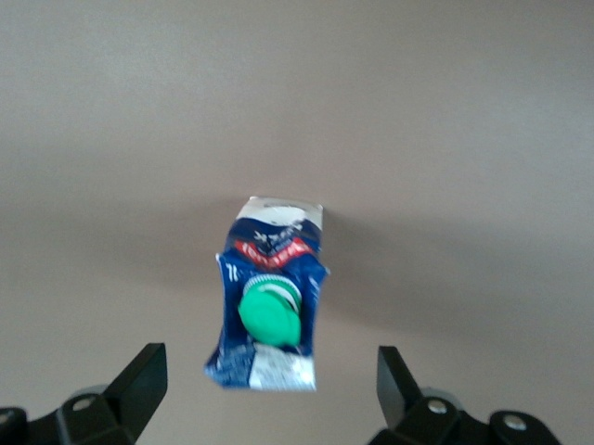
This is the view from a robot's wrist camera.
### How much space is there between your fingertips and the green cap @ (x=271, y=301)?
I estimate 25 mm.

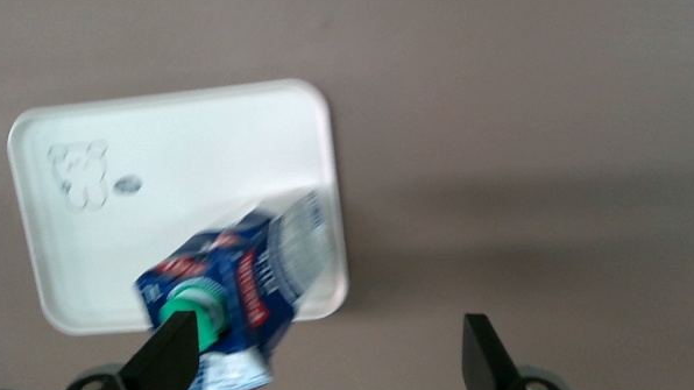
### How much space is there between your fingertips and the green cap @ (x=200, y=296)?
I estimate 92 mm.

